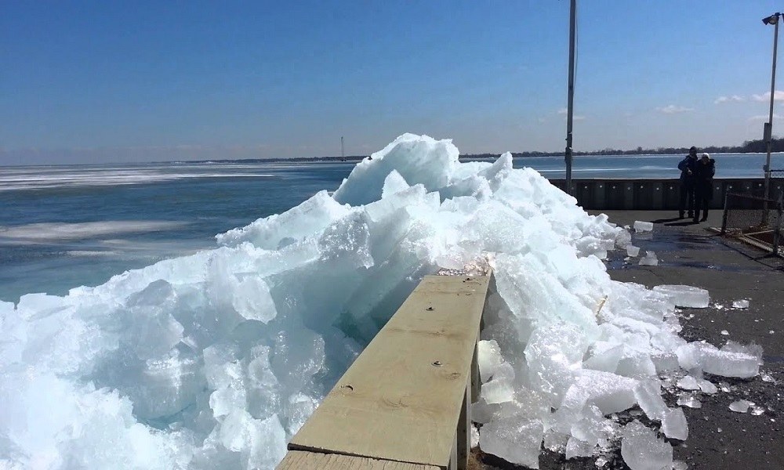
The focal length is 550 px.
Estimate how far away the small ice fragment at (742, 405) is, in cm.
390.4
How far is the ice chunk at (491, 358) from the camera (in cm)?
410.9
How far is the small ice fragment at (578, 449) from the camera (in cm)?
334.0
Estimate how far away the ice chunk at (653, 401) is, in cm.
377.3
